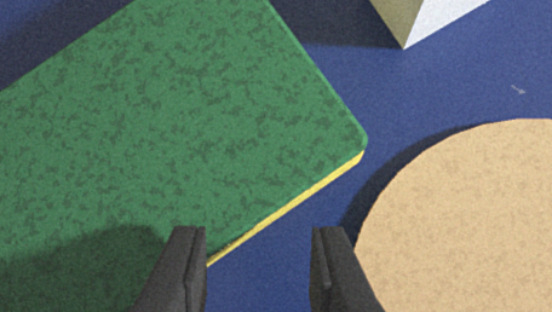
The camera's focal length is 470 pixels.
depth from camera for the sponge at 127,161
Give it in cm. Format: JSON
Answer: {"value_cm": 10.2}
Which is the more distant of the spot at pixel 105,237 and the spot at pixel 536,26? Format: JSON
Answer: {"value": "spot at pixel 536,26"}
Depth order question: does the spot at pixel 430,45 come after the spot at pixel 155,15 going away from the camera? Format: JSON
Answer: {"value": true}
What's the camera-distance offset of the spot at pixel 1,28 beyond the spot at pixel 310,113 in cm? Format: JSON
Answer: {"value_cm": 4.7}
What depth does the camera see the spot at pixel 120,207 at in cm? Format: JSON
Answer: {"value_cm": 10.1}
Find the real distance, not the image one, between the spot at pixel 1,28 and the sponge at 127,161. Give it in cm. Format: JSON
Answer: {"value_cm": 8.2}
